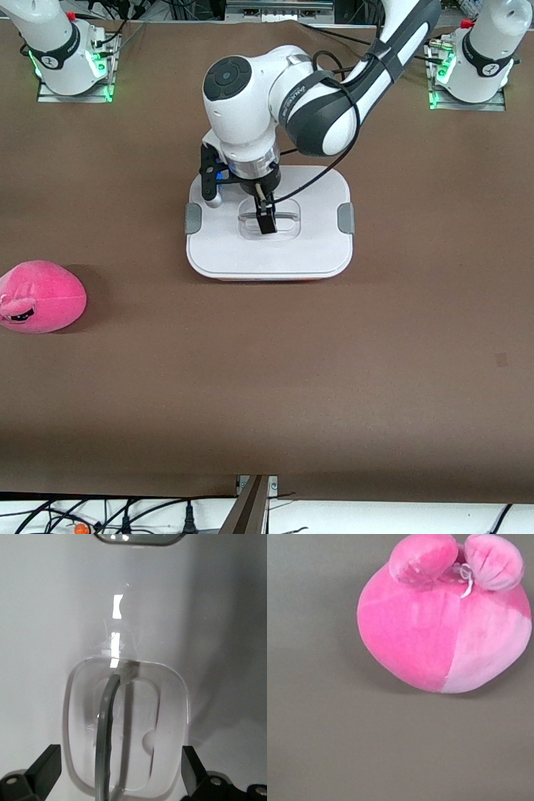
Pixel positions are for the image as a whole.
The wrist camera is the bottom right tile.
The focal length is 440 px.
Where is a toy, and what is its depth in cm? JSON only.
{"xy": [446, 612], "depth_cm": 40.1}
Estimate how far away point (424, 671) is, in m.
0.440
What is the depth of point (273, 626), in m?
0.543
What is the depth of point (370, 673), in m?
0.553
